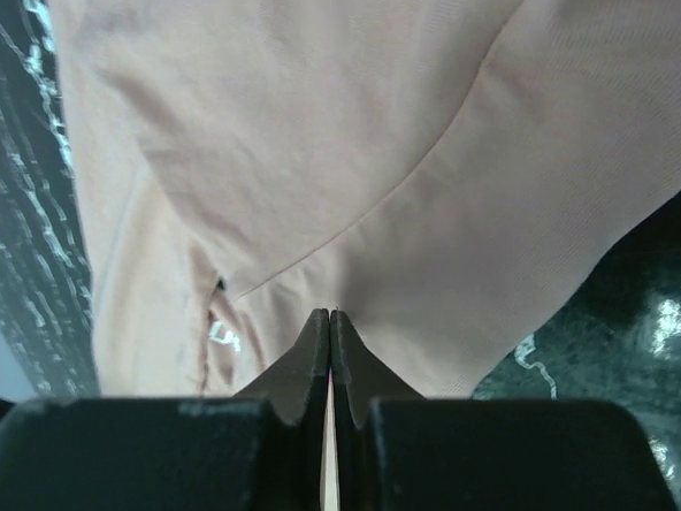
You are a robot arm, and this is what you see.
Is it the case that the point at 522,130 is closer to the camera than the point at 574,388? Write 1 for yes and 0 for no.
1
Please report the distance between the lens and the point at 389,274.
139 mm
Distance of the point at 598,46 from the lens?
88 mm
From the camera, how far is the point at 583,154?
100 mm
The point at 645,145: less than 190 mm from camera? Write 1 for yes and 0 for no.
1
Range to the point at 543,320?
124 mm
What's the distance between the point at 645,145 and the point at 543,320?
51 mm
